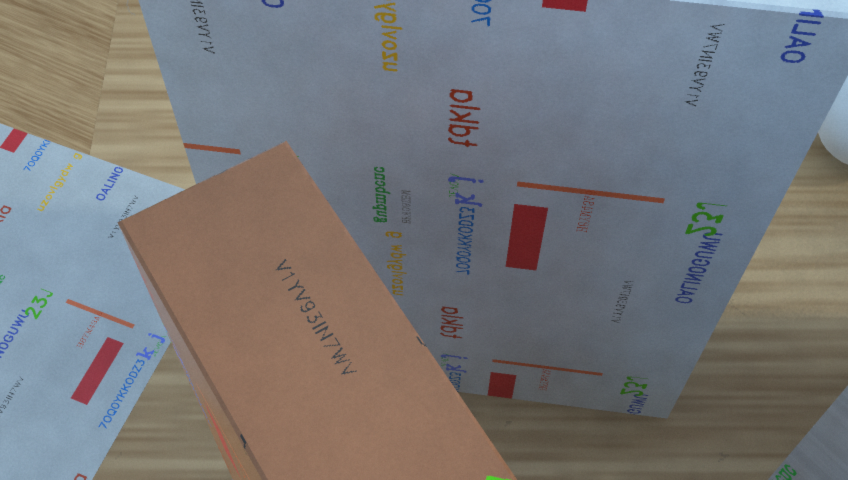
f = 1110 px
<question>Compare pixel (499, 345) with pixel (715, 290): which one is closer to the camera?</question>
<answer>Pixel (715, 290), by the look of it.</answer>
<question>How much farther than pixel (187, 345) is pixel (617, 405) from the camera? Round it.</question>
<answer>I'd say 20 cm.</answer>
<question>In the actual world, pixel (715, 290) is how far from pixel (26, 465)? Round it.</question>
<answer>That's roughly 24 cm.</answer>
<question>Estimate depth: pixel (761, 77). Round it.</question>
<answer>24 cm.</answer>
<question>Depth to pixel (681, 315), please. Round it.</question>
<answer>I'd say 33 cm.</answer>
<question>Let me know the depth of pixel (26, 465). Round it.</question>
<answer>Maybe 39 cm.</answer>
